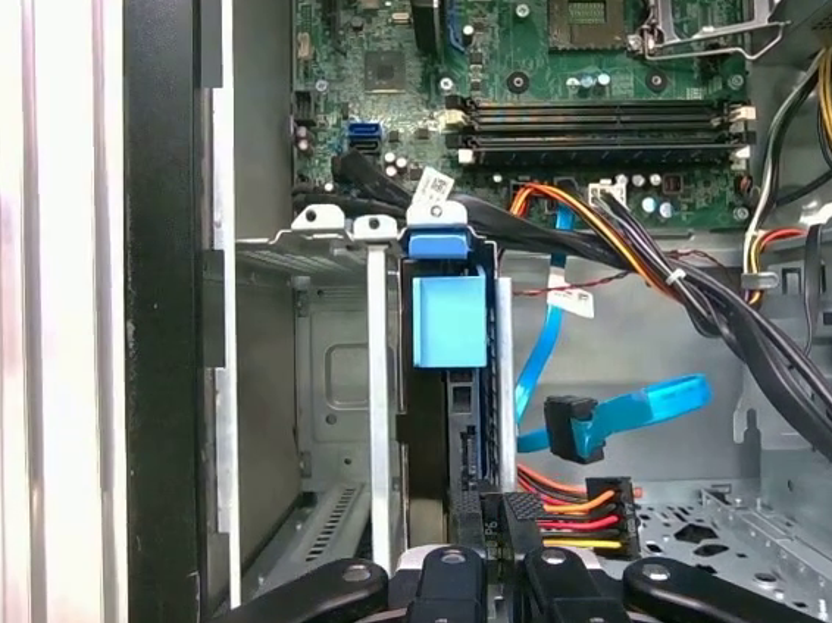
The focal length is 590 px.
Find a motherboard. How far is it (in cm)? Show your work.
Location: (479, 59)
Edge pixels: (294, 83), (747, 83)
Apparent size = 747 - 294 = 453 px
True size: about 24.3 cm
Distance = focal length * true size / apparent size = 590 * 24.3 / 453 = 31.6 cm
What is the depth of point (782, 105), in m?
0.31
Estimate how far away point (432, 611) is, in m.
0.09
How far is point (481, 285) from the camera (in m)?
0.17
